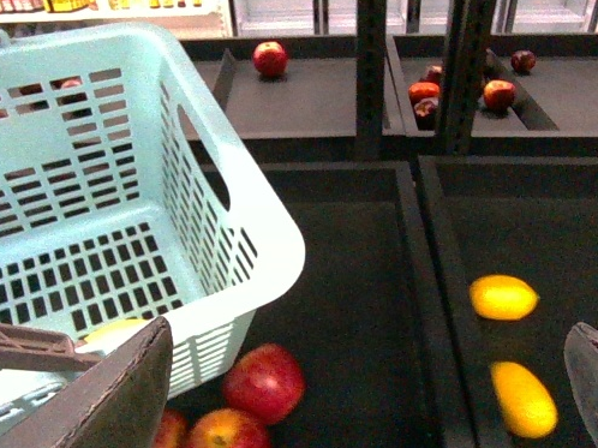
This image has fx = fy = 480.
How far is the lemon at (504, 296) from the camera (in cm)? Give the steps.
True size ≈ 5.8 cm
Edge pixels: (504, 275), (504, 320)
Size in the image = 320 - 275 = 45 px
Distance from the camera = focal length * true size / size in the image = 480 * 5.8 / 45 = 61.9 cm
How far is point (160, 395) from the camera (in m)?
0.09
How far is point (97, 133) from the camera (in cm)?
43.7
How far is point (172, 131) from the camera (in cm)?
40.8
